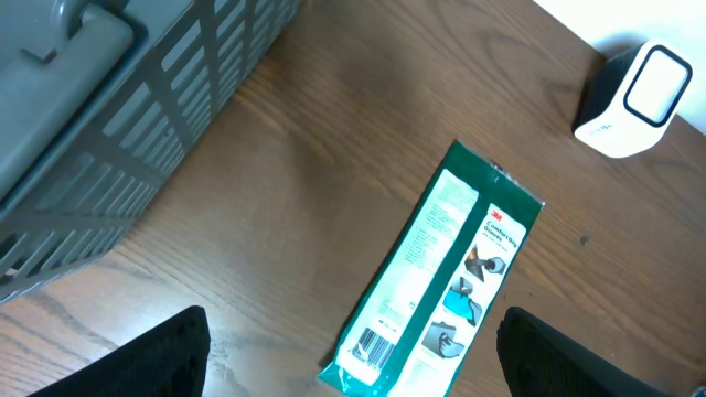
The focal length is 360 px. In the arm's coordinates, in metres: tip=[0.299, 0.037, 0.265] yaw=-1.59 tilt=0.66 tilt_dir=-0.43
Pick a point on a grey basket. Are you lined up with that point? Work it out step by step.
Grey basket: at (84, 172)
Where the gripper would land if lowered vertically: (270, 270)
Error right in the picture ≈ -0.091 m
Error up in the picture ≈ 0.049 m
Picture right, in the arm's axes = (cos(yaw), sin(yaw)) = (cos(-1.59), sin(-1.59)) = (-0.019, -1.000)
Picture up, in the arm's axes = (-sin(yaw), cos(yaw)) = (1.000, -0.019)
Move = error right × picture right + error up × picture up = -0.091 × (-0.019, -1.000) + 0.049 × (1.000, -0.019) = (0.051, 0.090) m
New position = tip + move = (0.299, 0.037) + (0.051, 0.090) = (0.350, 0.127) m
Length of the move = √(0.051² + 0.090²) = 0.103 m
Lined up (within 0.02 m)? 0.103 ≥ 0.02, so no
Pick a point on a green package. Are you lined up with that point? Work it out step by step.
Green package: at (415, 323)
Where the gripper would land if lowered vertically: (270, 270)
Error right in the picture ≈ 0.148 m
Error up in the picture ≈ -0.056 m
Picture right, in the arm's axes = (cos(yaw), sin(yaw)) = (cos(-1.59), sin(-1.59)) = (-0.019, -1.000)
Picture up, in the arm's axes = (-sin(yaw), cos(yaw)) = (1.000, -0.019)
Move = error right × picture right + error up × picture up = 0.148 × (-0.019, -1.000) + (-0.056) × (1.000, -0.019) = (-0.059, -0.147) m
New position = tip + move = (0.299, 0.037) + (-0.059, -0.147) = (0.240, -0.110) m
Length of the move = √((-0.059)² + (-0.147)²) = 0.158 m
Lined up (within 0.02 m)? 0.158 ≥ 0.02, so no
